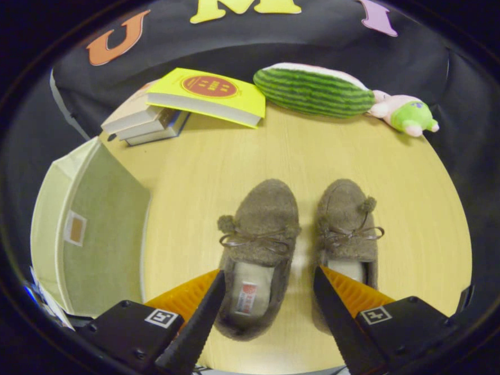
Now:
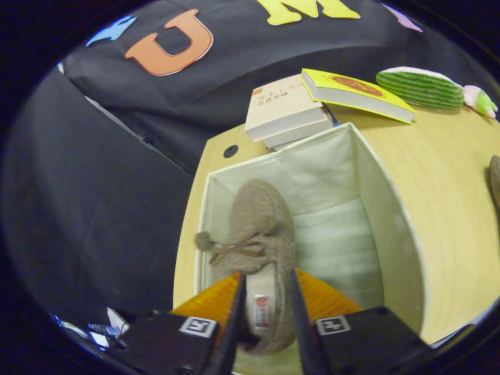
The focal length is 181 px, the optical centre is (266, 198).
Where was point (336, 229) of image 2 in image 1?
hidden
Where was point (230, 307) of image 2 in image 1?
on the gripper
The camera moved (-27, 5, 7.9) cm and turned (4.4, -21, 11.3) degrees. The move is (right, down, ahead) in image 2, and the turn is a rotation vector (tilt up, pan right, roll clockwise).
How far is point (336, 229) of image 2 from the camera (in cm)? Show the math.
In image 1: hidden, so can't triangulate
Estimated depth: about 26.4 cm
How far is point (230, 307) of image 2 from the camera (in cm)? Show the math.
In image 1: it moves with the camera, so can't triangulate
Estimated depth: about 8.2 cm
